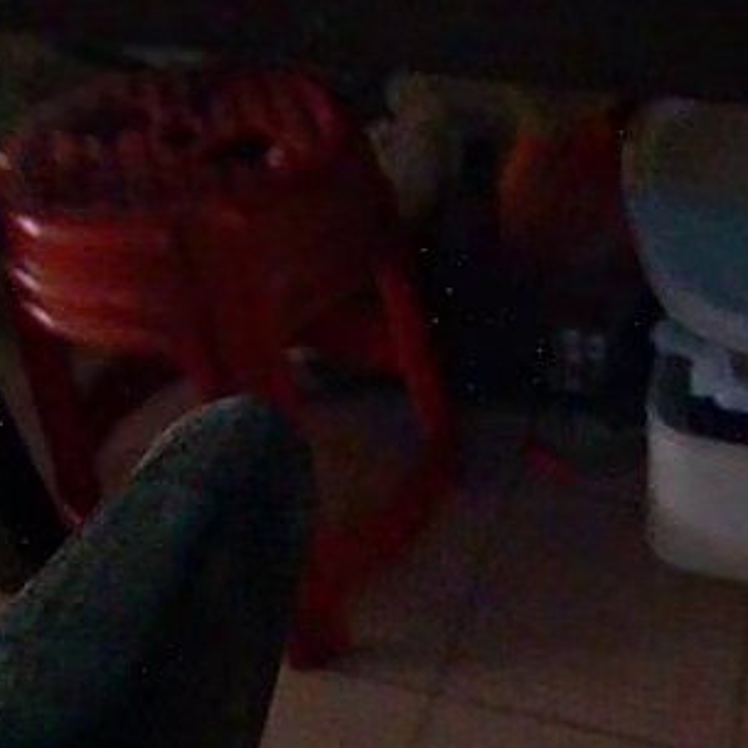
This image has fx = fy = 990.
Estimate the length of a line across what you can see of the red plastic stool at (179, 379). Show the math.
True span ≈ 33.8 cm
Edge pixels: (40, 414), (422, 320)
Span in the image = sqrt((422 - 40)^2 + (414 - 320)^2) = 393 px
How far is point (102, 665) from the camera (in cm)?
6.3
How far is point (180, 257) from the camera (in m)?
0.67
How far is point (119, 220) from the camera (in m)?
0.67
